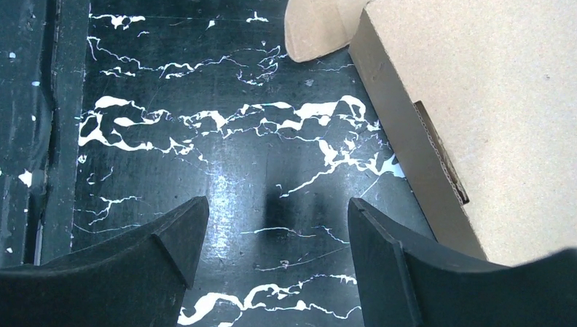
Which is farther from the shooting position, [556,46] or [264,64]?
[264,64]

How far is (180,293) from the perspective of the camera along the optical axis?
114 millimetres

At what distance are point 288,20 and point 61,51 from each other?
0.185 meters

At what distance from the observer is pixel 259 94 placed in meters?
0.236

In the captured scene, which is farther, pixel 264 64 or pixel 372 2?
pixel 264 64

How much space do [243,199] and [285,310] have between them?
8.6 centimetres

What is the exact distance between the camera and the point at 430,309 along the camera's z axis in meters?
0.064

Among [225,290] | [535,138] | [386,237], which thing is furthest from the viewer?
[225,290]

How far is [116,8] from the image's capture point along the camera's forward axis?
24.5 centimetres

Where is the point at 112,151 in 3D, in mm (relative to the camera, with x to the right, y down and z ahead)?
(-133, -9, 240)

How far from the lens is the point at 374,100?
22.0 centimetres

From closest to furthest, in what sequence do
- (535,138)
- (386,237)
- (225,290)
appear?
(386,237)
(535,138)
(225,290)

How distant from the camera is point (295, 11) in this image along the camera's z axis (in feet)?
0.686

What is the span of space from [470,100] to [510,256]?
0.278 ft

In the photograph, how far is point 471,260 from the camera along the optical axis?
73 millimetres

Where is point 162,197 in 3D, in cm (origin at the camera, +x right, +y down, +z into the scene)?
(-9.4, 2.6, 23.6)

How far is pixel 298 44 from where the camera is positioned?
0.693 ft

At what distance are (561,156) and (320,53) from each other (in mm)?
153

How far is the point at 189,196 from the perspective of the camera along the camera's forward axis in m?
0.235

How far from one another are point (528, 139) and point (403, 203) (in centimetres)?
8.7

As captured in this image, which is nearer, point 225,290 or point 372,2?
point 372,2

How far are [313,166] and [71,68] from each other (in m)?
0.204

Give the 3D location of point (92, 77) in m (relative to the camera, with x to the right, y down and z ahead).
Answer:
(-0.151, -0.066, 0.243)
